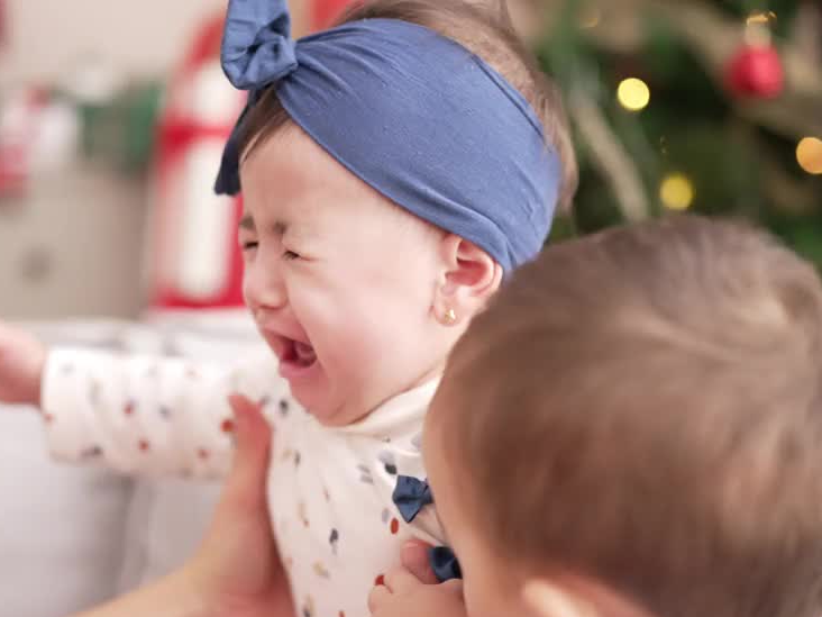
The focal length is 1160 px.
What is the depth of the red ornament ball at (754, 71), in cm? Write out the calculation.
Edges: (724, 73), (784, 73)
Actual span: about 10.7 cm
Apparent span = 784 - 724 = 60 px
Depth = focal length * actual span / apparent span = 1160 * 10.7 / 60 = 206.9 cm
